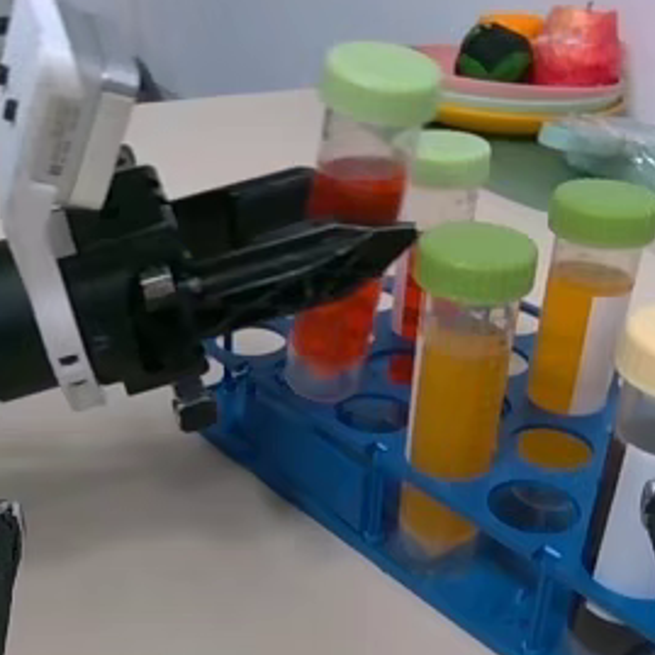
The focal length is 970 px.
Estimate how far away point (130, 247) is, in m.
0.27
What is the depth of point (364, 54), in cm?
29.5
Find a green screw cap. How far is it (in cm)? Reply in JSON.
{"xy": [476, 264], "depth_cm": 26.8}
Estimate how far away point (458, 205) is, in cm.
35.5
